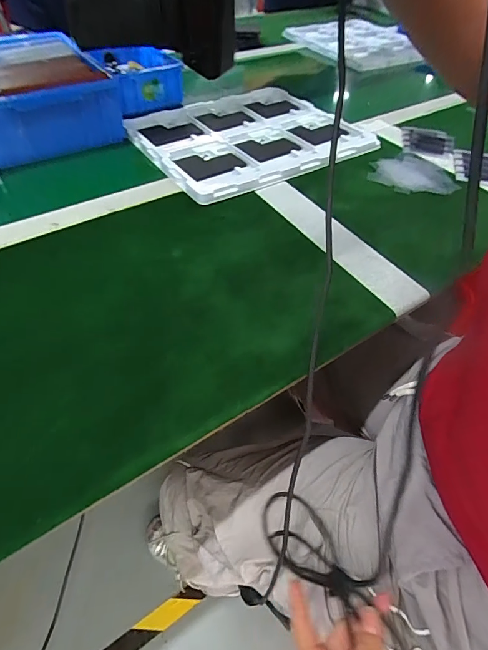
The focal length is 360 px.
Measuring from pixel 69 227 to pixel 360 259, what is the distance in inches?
13.23

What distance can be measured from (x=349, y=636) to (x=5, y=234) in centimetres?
51.7

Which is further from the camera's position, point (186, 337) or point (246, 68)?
point (246, 68)

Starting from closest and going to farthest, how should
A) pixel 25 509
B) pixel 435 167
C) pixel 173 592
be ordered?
pixel 25 509 → pixel 435 167 → pixel 173 592

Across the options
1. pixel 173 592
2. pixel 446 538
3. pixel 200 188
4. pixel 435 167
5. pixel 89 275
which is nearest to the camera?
pixel 446 538

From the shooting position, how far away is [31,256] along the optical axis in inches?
15.05

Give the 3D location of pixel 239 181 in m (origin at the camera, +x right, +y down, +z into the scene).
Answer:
(-0.005, -0.188, 0.468)

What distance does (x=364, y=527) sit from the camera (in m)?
0.36

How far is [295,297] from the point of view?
0.35m

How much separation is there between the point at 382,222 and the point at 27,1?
990 millimetres

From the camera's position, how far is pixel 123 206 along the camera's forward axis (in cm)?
44.8

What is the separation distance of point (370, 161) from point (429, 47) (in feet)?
0.83

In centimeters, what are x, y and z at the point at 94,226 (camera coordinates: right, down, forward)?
(-17.5, -11.6, 42.0)

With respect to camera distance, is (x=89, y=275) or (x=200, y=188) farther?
(x=200, y=188)

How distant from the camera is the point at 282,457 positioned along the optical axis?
1.550 feet

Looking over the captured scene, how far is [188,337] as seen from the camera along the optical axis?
316 mm

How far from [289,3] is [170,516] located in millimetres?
1303

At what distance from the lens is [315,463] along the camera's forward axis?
17.36 inches

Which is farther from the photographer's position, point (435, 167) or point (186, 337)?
point (435, 167)

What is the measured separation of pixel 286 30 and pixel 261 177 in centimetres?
72.6

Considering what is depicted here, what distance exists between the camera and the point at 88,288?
35.4 centimetres

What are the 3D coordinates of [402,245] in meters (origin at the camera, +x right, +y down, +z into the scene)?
(0.182, -0.091, 0.409)

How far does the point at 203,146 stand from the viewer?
53.4 cm
